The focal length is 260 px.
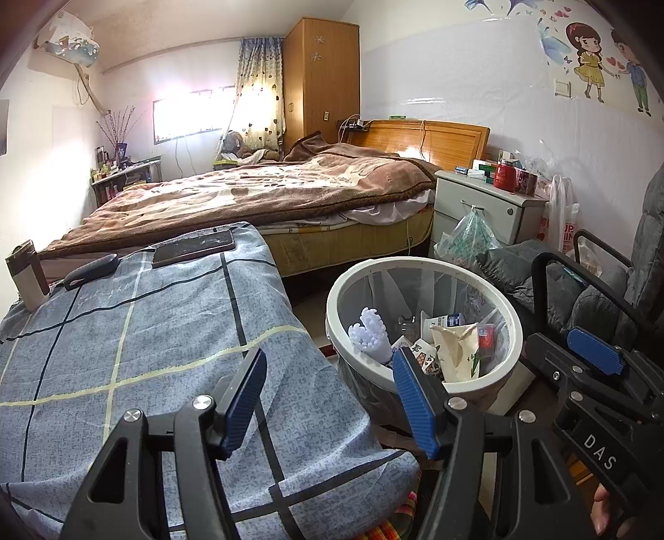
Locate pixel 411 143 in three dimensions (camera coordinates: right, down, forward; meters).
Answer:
(0.528, -0.920, 1.403)

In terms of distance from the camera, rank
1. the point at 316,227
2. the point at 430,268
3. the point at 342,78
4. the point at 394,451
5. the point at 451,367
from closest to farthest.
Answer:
the point at 394,451
the point at 451,367
the point at 430,268
the point at 316,227
the point at 342,78

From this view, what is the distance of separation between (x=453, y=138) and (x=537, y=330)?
118.9cm

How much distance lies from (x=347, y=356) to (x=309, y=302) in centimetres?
88.8

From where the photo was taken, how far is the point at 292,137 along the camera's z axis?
2.224m

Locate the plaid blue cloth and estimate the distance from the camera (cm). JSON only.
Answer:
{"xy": [125, 332], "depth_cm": 23.8}

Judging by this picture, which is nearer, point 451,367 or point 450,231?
point 451,367

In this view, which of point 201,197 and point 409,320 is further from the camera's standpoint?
point 201,197

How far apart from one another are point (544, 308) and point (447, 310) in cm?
20.3

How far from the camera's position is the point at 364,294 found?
0.356 metres

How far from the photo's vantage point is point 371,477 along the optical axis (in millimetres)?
116

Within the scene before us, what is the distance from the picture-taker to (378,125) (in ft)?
5.464

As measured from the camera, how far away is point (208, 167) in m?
2.342

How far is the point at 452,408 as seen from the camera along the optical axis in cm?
7.1

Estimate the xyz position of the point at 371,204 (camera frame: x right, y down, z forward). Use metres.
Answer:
(0.157, -0.304, 0.902)

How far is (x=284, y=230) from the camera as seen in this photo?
2.646 feet

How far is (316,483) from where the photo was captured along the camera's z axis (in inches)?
4.44

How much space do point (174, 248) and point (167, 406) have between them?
0.335m
